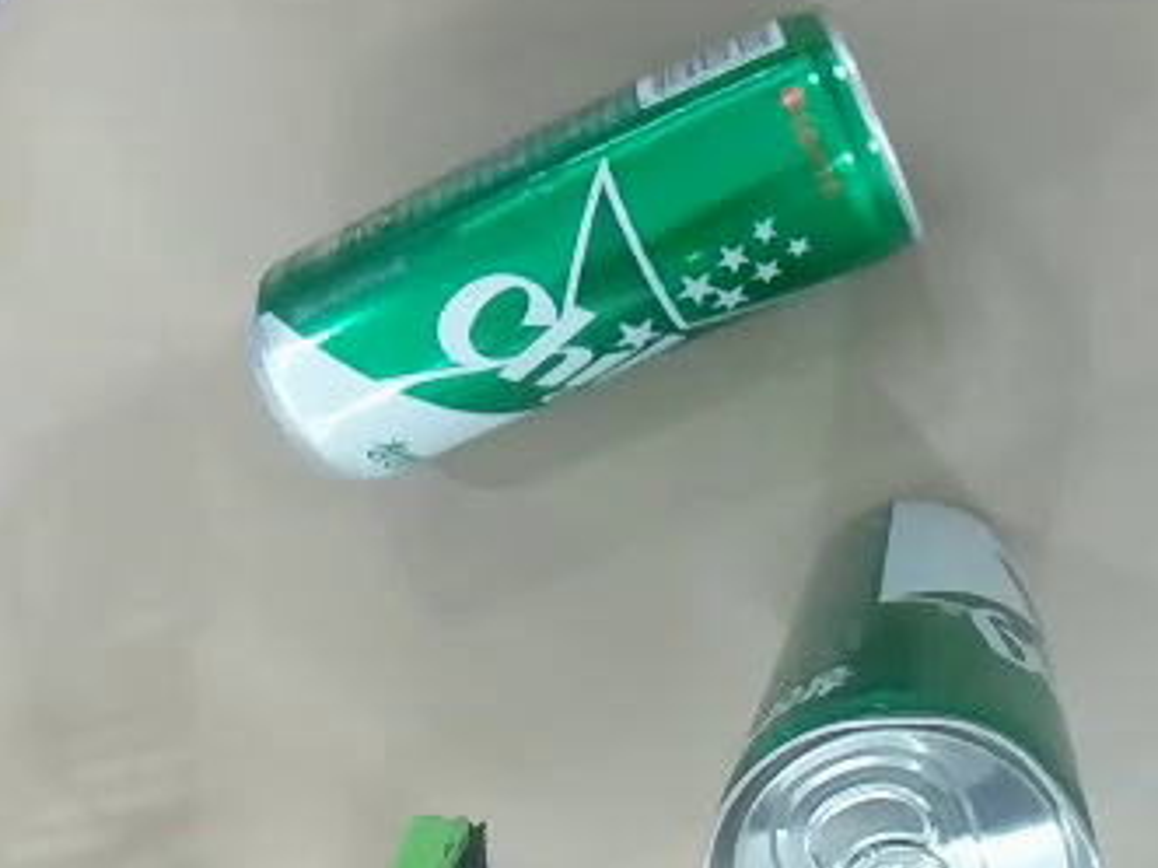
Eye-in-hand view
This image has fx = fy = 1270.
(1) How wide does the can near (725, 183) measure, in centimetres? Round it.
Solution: Roughly 5 cm
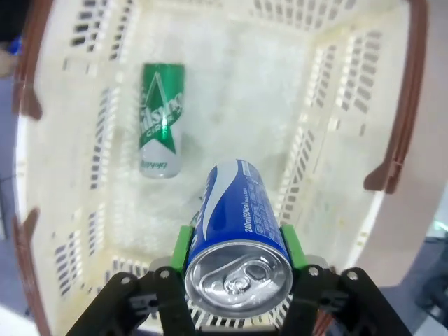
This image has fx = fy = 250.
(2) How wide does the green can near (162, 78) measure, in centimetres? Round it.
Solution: Roughly 5 cm
